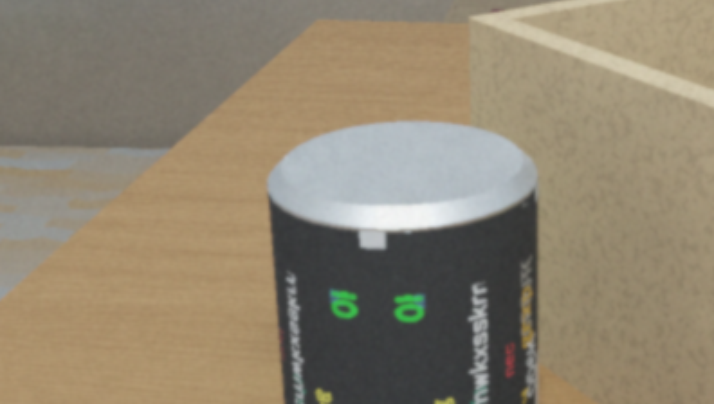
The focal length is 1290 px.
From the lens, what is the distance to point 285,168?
1.153 ft

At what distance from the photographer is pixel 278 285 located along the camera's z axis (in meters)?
0.35

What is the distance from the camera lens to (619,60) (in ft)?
1.31

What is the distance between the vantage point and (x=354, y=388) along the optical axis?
34.1cm

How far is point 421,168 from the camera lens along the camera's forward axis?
34.6 cm

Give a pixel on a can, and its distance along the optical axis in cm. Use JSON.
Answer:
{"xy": [406, 332], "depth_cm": 33.1}

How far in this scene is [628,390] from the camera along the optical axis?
1.378 ft

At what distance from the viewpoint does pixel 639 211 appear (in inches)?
15.48
